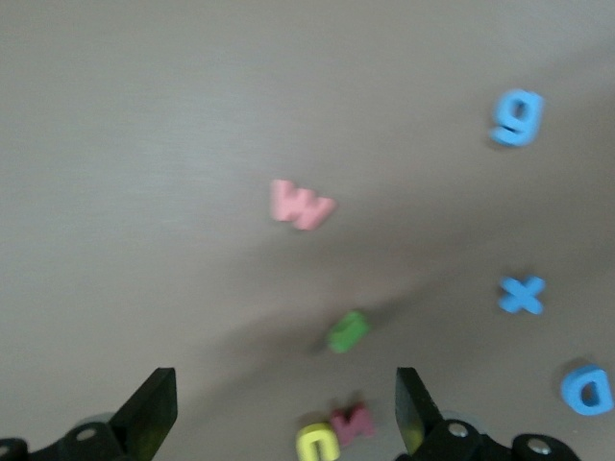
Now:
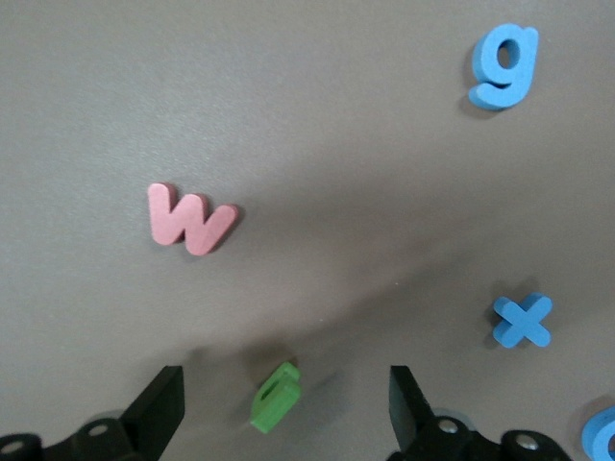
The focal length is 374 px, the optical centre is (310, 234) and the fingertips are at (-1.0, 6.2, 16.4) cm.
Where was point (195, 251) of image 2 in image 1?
[303, 226]
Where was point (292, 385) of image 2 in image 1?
[361, 323]
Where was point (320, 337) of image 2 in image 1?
[380, 295]
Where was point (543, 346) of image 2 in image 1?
[536, 314]
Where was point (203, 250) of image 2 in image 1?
[309, 226]
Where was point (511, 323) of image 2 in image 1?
[514, 295]
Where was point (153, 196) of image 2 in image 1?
[276, 187]
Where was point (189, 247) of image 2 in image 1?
[300, 223]
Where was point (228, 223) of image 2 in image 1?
[328, 209]
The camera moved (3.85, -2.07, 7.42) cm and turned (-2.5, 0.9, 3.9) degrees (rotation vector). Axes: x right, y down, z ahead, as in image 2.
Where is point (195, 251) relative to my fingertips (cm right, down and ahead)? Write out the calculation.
In image 1: (303, 226)
Lens distortion: small
Corrected for the turn = (303, 226) rotated by (2.5, -0.9, -3.9) degrees = (296, 210)
Disparity in x = 296 - 195 = 101 px
Pixels from centre = 296 - 310 = -14 px
Depth = (focal length * move right - pixels from centre * move ahead) / disparity = (374 * 3.85 - (-14) * 7.42) / 101 = (1439.9 - (-103.88)) / 101 = 1543.78 / 101 = 15.3 cm
Right of the camera = (x - centre x) * depth / focal length = (195 - 310) * 15.3 / 374 = -4.7 cm
Down from the camera = (y - centre y) * depth / focal length = (251 - 234) * 15.3 / 374 = 0.7 cm
From the fingertips = (right, down, depth) - fingertips = (-4.7, 0.7, 15.3) - (-1.0, 6.2, 16.4) = (-3.7, -5.5, -1.1) cm
Would the fingertips close on that exact spot? no
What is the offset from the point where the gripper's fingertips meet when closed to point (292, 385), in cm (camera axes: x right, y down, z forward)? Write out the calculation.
In image 1: (361, 323)
Lens distortion: small
Corrected for the turn = (361, 323) rotated by (2.5, -0.9, -3.9) degrees = (360, 302)
Disparity in y = 302 - 385 = -83 px
Pixels from centre = 302 - 234 = 68 px
Depth = (focal length * move down - pixels from centre * move ahead) / disparity = (374 * (-2.07) - 68 * 7.42) / (-83) = (-774.18 - 504.56) / (-83) = -1278.74 / (-83) = 15.4 cm
Right of the camera = (x - centre x) * depth / focal length = (292 - 310) * 15.4 / 374 = -0.7 cm
Down from the camera = (y - centre y) * depth / focal length = (385 - 234) * 15.4 / 374 = 6.2 cm
From the fingertips = (right, down, depth) - fingertips = (-0.7, 6.2, 15.4) - (-1.0, 6.2, 16.4) = (0.3, 0.0, -1.0) cm
Would the fingertips close on that exact spot? yes
